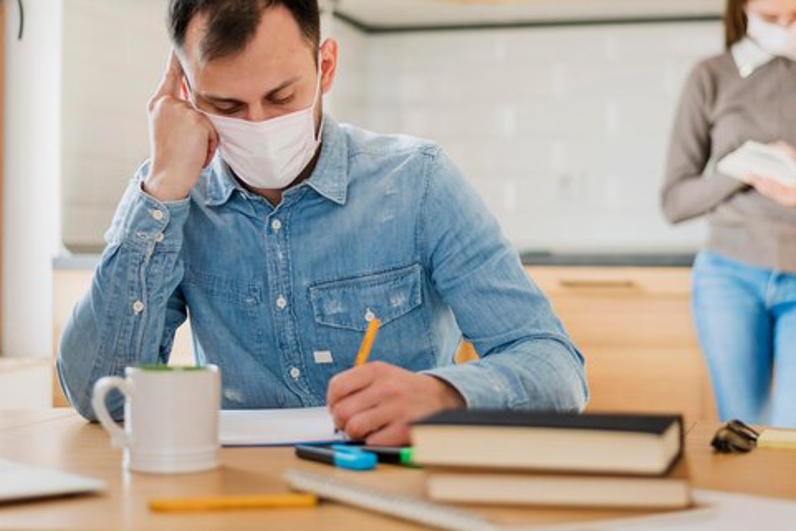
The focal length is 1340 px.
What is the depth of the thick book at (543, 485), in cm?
94.7
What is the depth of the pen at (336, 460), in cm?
114.1
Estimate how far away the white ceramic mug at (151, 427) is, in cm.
111.3
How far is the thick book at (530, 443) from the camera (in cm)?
93.4
